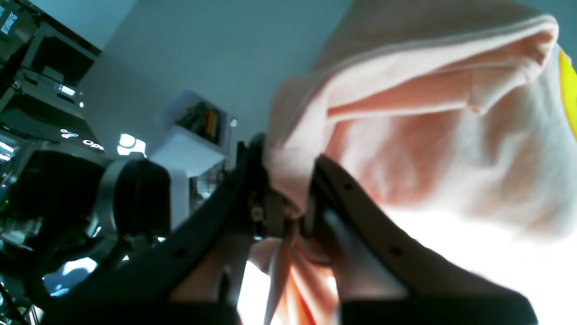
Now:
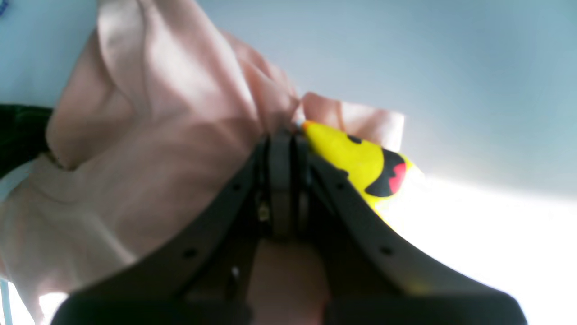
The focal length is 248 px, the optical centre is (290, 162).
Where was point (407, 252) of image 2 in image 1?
on the gripper
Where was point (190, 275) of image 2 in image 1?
on the gripper
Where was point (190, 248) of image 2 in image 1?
on the gripper
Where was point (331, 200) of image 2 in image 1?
on the gripper
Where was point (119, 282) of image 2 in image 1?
on the gripper
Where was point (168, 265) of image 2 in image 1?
on the gripper
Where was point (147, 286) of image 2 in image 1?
on the gripper
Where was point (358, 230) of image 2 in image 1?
on the gripper
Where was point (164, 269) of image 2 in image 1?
on the gripper
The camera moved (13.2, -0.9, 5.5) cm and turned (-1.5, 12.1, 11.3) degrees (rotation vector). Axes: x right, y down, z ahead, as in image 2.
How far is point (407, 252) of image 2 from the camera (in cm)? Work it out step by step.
In image 1: it moves with the camera, so can't triangulate
Depth ~ 5.8 cm
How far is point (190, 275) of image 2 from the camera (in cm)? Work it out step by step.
In image 1: it moves with the camera, so can't triangulate
Depth ~ 5.1 cm
